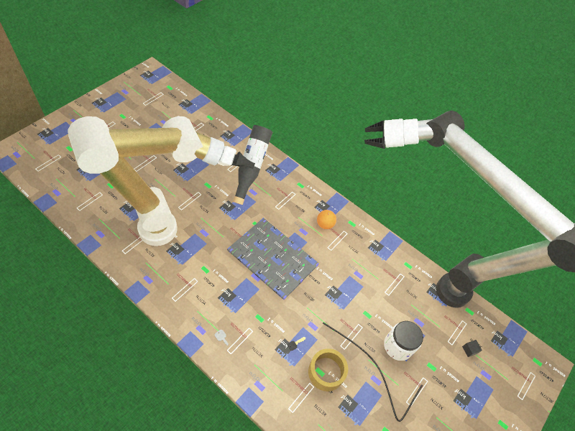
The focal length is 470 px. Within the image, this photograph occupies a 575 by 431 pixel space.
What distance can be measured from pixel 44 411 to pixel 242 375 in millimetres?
982

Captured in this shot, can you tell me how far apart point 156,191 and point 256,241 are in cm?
32.6

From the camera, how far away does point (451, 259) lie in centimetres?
223.3

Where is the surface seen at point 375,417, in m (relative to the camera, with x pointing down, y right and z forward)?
(0.510, 0.222, 1.175)

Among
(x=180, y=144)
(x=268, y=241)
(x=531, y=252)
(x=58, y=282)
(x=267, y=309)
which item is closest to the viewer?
(x=531, y=252)

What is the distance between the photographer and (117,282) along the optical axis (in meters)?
1.311

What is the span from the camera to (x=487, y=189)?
2496 millimetres

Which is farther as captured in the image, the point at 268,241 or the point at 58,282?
the point at 58,282

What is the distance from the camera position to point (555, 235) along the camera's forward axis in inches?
38.58

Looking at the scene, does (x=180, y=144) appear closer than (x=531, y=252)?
No

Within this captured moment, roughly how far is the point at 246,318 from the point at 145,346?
31.03 inches

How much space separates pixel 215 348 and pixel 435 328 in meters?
0.614

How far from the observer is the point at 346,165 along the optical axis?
2498mm

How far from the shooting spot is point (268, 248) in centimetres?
140.2

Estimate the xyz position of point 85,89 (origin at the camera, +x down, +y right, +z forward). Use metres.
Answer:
(-0.712, -1.142, 2.632)

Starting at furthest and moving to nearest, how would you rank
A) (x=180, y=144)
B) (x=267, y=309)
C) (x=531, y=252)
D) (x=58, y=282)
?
(x=58, y=282)
(x=267, y=309)
(x=180, y=144)
(x=531, y=252)

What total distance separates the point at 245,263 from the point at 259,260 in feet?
0.144

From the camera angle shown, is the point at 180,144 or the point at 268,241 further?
the point at 268,241

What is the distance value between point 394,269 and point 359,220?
19.4cm

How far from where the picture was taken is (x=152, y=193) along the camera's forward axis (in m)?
1.253

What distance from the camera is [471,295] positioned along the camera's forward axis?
1349 mm

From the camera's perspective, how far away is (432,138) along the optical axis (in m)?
1.319

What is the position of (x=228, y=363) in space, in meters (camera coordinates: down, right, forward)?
(0.387, -0.153, 1.216)
